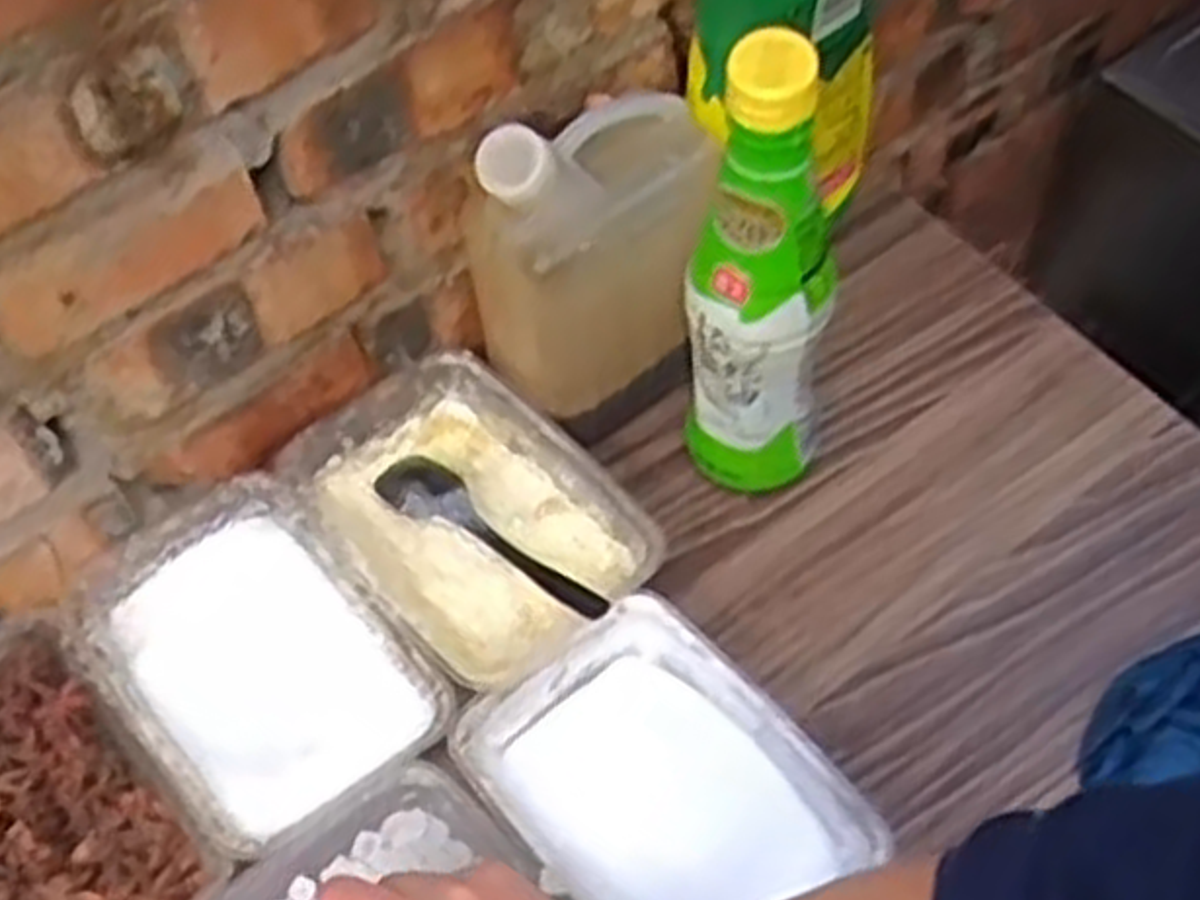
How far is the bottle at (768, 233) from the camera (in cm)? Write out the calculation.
Edges: (762, 27), (759, 494)
Physical span across the view ≈ 20.3 cm
Span in pixels = √((762 − 759)² + (494 − 27)²) = 467 px
Focal length ≈ 1440 px
Distance from the camera = focal length × physical span / span in pixels = 1440 × 20.3 / 467 = 62.6 cm
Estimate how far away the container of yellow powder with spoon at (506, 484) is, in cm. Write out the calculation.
Edges: (363, 395), (572, 635)
Physical span across the view ≈ 15.3 cm
Span in pixels = √((572 − 363)² + (635 − 395)²) = 318 px
Distance from the camera = focal length × physical span / span in pixels = 1440 × 15.3 / 318 = 69.3 cm
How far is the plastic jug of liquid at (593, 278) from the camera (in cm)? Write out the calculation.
Edges: (593, 106), (593, 414)
Physical span across the view ≈ 14.2 cm
Span in pixels = 414 − 106 = 308 px
Distance from the camera = focal length × physical span / span in pixels = 1440 × 14.2 / 308 = 66.4 cm
